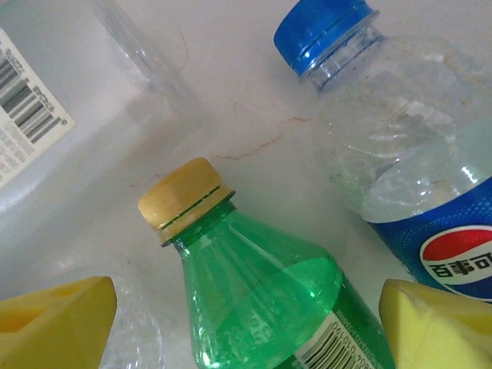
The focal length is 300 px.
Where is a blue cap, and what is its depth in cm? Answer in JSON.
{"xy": [315, 24], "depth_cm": 9.0}
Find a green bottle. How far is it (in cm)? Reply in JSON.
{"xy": [274, 304], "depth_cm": 8.5}
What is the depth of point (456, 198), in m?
0.08
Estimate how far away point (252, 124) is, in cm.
13.5
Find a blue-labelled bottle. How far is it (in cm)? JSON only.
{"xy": [402, 134], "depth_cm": 8.5}
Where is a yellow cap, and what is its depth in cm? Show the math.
Pixel: (194, 188)
Endpoints: (167, 177), (198, 218)
Size in the image = sqrt((198 - 167)**2 + (218 - 177)**2) = 51 px
Real size ~ 1.6 cm
Depth = focal length * real size / size in the image = 300 * 1.6 / 51 = 9.4 cm
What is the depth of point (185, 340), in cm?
14.6
